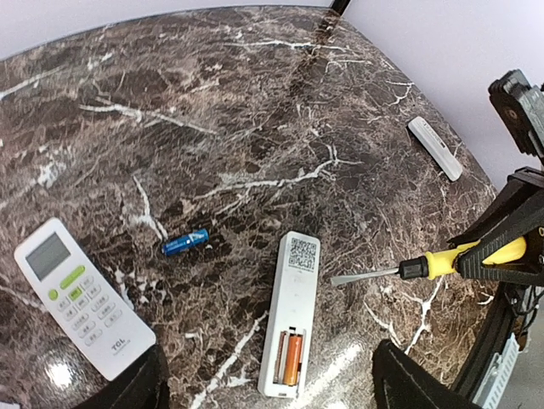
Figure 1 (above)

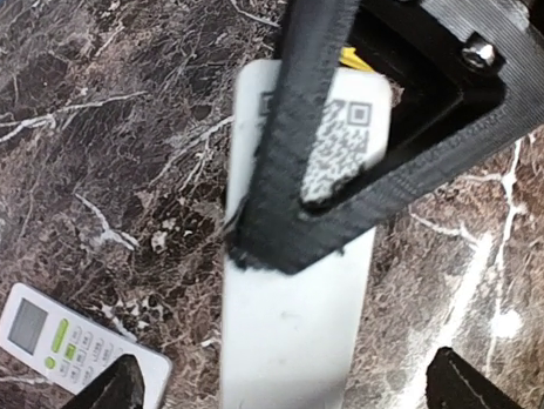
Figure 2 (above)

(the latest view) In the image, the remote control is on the left.
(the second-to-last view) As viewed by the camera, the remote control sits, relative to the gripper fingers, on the left.
